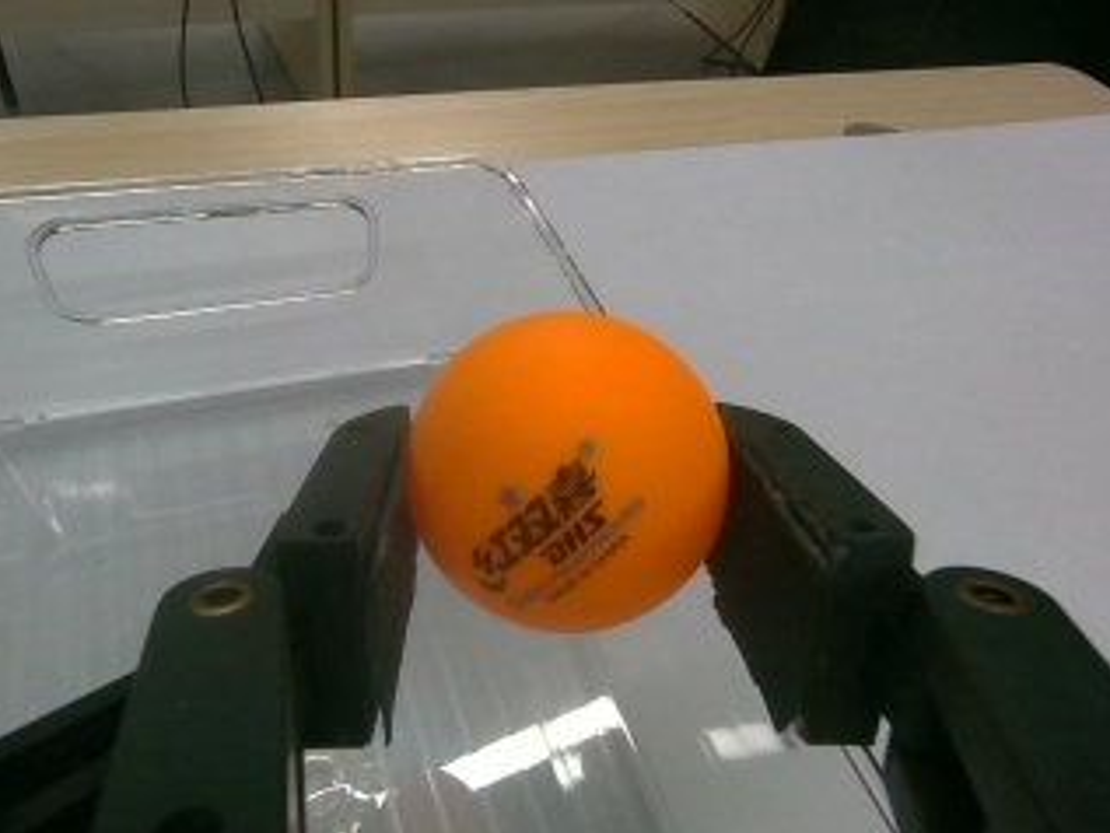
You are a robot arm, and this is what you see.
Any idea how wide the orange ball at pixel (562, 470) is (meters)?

0.033 meters

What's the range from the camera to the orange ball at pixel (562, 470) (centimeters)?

6.8 centimeters

